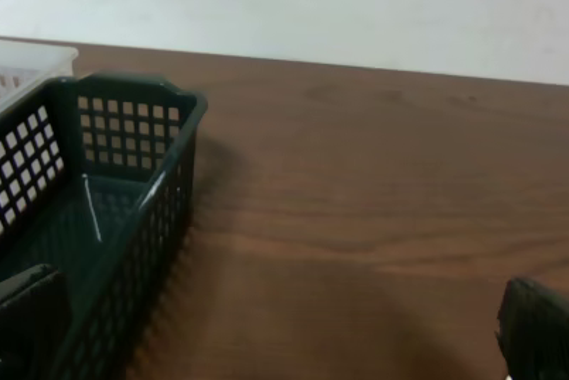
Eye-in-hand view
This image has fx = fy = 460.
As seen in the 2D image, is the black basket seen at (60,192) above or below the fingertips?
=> above
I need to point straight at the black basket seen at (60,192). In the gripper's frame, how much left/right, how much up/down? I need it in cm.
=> left by 17.8 cm; down by 11.9 cm
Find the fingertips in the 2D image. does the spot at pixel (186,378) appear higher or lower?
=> lower
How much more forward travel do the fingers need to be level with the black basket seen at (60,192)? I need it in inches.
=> 9.6 in
